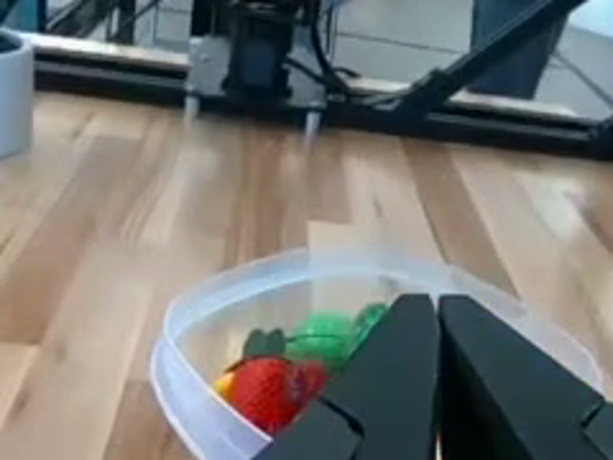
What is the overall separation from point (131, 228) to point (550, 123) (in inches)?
17.85

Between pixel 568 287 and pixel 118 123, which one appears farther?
pixel 118 123

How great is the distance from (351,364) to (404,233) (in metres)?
0.490

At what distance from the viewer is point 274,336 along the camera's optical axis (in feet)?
1.211

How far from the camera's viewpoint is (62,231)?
20.02 inches

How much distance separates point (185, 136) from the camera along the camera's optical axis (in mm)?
679

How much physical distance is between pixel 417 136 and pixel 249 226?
0.871 ft

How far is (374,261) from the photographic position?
42.5 centimetres

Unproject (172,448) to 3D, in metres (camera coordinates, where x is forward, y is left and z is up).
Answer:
(0.354, 0.055, -0.091)

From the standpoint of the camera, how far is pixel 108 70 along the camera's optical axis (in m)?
0.754

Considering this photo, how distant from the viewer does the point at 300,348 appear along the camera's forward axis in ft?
1.225

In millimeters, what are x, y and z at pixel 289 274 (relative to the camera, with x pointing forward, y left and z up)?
(404, 7, -21)

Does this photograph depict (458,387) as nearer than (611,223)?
Yes

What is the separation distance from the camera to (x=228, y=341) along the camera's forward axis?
419mm

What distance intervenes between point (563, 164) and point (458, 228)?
0.688 ft

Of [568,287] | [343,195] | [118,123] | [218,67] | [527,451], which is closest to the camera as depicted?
[527,451]

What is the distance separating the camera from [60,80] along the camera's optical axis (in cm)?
73.7

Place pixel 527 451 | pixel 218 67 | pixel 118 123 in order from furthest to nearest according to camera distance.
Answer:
1. pixel 218 67
2. pixel 118 123
3. pixel 527 451

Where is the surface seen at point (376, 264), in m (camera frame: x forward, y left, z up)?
(0.424, -0.037, -0.017)

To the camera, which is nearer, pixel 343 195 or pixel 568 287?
pixel 568 287

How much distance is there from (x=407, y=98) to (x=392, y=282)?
364mm

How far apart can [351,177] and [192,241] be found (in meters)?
0.172

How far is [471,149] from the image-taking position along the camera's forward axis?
0.753 meters
